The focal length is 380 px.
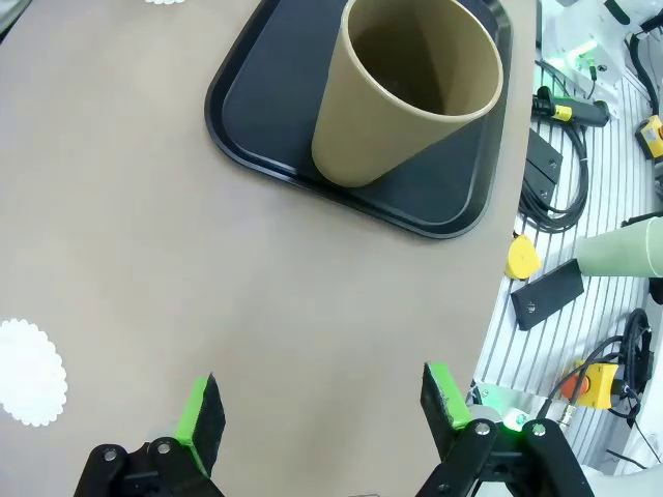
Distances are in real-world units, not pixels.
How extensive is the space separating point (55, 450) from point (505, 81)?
0.558 meters

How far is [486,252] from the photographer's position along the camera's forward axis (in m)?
0.321

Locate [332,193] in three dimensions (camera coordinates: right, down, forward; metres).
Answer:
(0.005, -0.049, 0.284)

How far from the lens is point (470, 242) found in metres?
0.319

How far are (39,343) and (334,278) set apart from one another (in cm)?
24.5

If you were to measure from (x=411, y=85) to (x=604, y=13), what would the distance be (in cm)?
57.6

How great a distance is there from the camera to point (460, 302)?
0.312 meters

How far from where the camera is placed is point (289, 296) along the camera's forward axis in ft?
0.922

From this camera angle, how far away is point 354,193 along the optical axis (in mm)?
290

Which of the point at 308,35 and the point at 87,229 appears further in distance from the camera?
the point at 308,35

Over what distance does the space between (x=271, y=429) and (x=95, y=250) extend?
19.3cm

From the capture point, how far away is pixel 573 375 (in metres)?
0.471

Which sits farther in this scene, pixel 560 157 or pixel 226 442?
pixel 560 157

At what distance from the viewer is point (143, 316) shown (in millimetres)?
255

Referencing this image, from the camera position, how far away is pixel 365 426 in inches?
11.27

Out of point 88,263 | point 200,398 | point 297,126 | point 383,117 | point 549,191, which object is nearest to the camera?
point 200,398

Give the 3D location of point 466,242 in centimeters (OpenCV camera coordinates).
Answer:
(12.6, -1.2, 31.8)

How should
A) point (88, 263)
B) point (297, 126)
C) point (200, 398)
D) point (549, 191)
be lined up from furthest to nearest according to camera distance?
point (549, 191) → point (297, 126) → point (88, 263) → point (200, 398)

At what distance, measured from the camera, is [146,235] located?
10.24 inches

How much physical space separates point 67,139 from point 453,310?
358 mm

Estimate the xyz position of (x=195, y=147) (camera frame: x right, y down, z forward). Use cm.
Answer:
(-10.1, -8.5, 27.3)

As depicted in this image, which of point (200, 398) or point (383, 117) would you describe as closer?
point (200, 398)

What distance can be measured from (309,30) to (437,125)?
0.219 m
